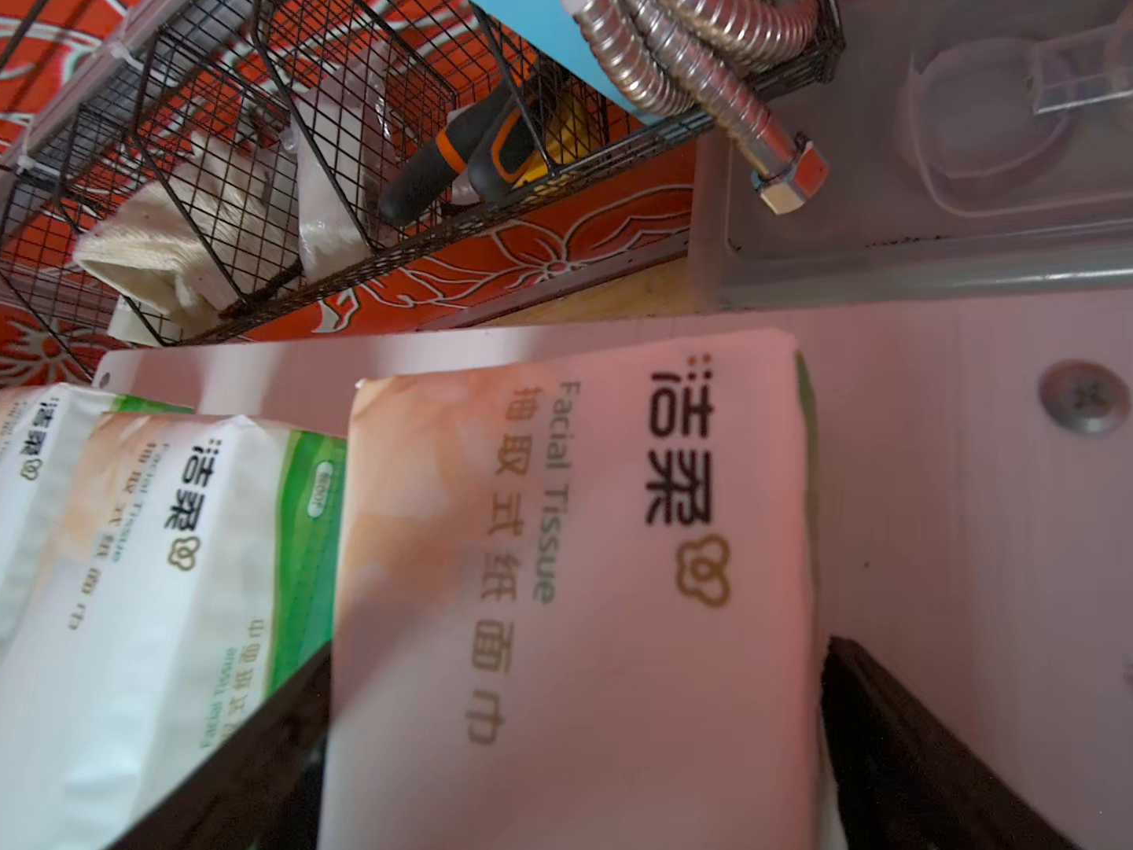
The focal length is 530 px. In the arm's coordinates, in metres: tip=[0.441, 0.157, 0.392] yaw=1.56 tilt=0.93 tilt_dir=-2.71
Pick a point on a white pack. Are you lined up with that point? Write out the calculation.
White pack: pixel (8, 498)
Where the gripper would land, going straight down: (606, 672)
Gap right in the picture ≈ -0.255 m
Gap up in the picture ≈ 0.039 m
Picture right, in the arm's axes = (cos(yaw), sin(yaw)) = (cos(1.56), sin(1.56)) = (0.011, 1.000)
Picture up, in the arm's axes = (-sin(yaw), cos(yaw)) = (-1.000, 0.011)
Move = gap right × picture right + gap up × picture up = -0.255 × (0.011, 1.000) + 0.039 × (-1.000, 0.011) = (-0.042, -0.255) m
Target = tip + move = (0.441, 0.157) + (-0.042, -0.255) = (0.399, -0.098) m
Length of the move = √((-0.042)² + (-0.255)²) = 0.258 m
Lined up (within 0.02 m)? 0.258 ≥ 0.02, so no
